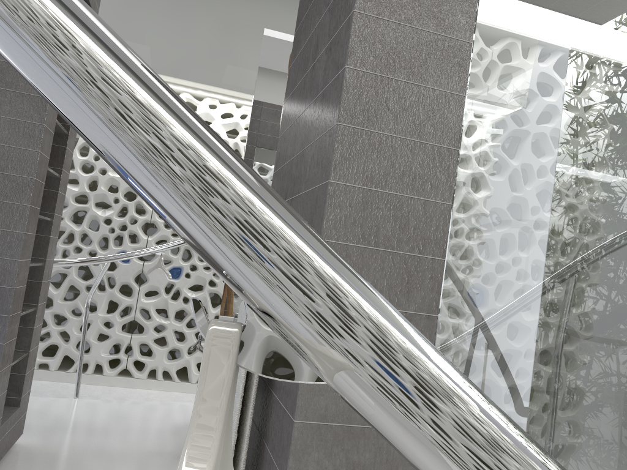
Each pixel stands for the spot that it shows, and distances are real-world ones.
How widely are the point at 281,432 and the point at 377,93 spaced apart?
2.69 ft

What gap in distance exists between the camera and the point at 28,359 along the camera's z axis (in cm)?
311

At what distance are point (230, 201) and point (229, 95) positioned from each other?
5.74 m

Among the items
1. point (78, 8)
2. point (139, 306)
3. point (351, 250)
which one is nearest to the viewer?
point (78, 8)

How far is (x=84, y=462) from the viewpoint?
10.2 ft

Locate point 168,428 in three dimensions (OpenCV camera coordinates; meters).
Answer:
(-1.05, 1.40, 3.94)

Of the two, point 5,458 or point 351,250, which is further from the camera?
point 5,458

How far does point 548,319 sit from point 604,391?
25 cm

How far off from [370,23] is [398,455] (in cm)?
99

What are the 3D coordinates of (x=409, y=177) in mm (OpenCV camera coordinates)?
(225, -134, 1268)

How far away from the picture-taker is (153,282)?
5.58 m

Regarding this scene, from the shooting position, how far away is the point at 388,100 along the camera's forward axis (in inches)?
49.7

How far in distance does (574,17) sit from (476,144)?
1.47 feet

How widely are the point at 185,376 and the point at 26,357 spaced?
2987mm

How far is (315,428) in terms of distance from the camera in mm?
1191

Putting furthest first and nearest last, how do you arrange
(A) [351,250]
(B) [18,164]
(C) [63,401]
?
(C) [63,401], (B) [18,164], (A) [351,250]

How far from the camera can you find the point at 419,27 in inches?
50.7

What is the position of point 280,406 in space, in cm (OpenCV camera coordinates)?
(-8, 42, 133)

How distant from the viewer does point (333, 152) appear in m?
1.22

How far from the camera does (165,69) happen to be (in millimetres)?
5297

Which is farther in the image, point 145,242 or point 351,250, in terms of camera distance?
point 145,242

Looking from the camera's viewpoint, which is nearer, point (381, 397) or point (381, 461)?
point (381, 397)

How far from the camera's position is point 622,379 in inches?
55.2
